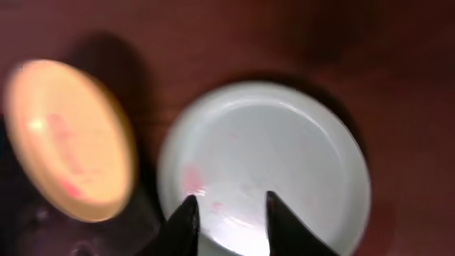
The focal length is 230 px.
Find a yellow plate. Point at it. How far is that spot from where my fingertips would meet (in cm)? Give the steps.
Where the fingertips would meet: at (224, 211), depth ~ 9.5 cm
Yellow plate: at (68, 129), depth ~ 26.2 cm
Forward = object depth - fingertip depth = 26.2 - 9.5 = 16.7 cm
Right of the fingertips ~ -17.9 cm
Down from the fingertips ~ -3.3 cm
Total distance = sqrt(forward**2 + right**2 + down**2) = sqrt(16.7**2 + (-17.9)**2 + (-3.3)**2) = 24.7 cm
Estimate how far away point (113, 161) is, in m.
0.250
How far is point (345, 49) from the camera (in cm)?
19.1
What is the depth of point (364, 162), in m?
0.188
